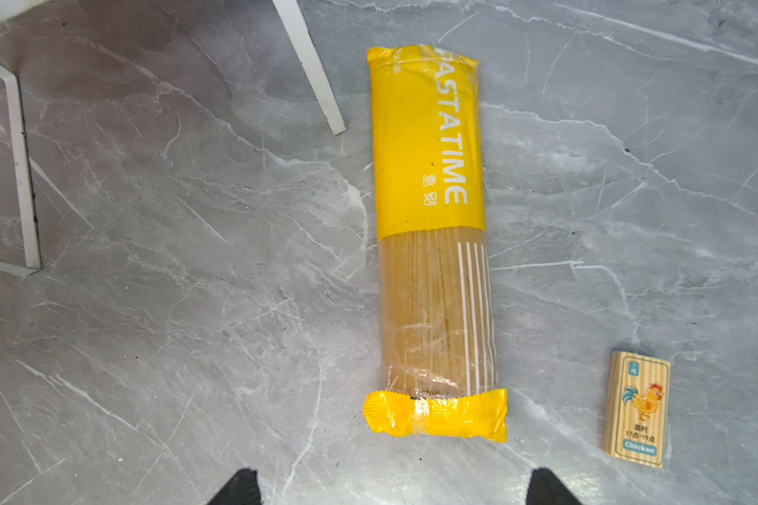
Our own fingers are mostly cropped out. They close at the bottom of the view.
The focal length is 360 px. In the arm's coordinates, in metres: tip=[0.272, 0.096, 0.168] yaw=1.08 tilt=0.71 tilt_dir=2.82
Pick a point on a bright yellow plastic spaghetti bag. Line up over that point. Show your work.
Bright yellow plastic spaghetti bag: at (441, 395)
Spot straight below the gripper: (425, 422)
Gap right in the picture ≈ 0.010 m
Gap up in the picture ≈ 0.015 m
Picture right, in the arm's axes = (cos(yaw), sin(yaw)) = (cos(1.08), sin(1.08)) = (0.471, 0.882)
Picture up, in the arm's axes = (-sin(yaw), cos(yaw)) = (-0.882, 0.471)
Move = gap right * picture right + gap up * picture up = 0.010 * (0.471, 0.882) + 0.015 * (-0.882, 0.471) = (-0.009, 0.016) m
Goal = tip + move = (0.272, 0.096) + (-0.009, 0.016) = (0.263, 0.112) m
Distance to move = sqrt((-0.009)^2 + 0.016^2) = 0.018 m
Lined up already (within 0.02 m)? 0.018 < 0.02, so yes
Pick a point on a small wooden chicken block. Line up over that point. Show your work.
Small wooden chicken block: at (638, 377)
Spot straight below the gripper: (425, 422)
Gap right in the picture ≈ 0.132 m
Gap up in the picture ≈ 0.023 m
Picture right, in the arm's axes = (cos(yaw), sin(yaw)) = (cos(1.08), sin(1.08)) = (0.471, 0.882)
Picture up, in the arm's axes = (-sin(yaw), cos(yaw)) = (-0.882, 0.471)
Move = gap right * picture right + gap up * picture up = 0.132 * (0.471, 0.882) + 0.023 * (-0.882, 0.471) = (0.042, 0.127) m
Goal = tip + move = (0.272, 0.096) + (0.042, 0.127) = (0.314, 0.223) m
Distance to move = sqrt(0.042^2 + 0.127^2) = 0.134 m
Lined up already (within 0.02 m)? 0.134 >= 0.02, so no
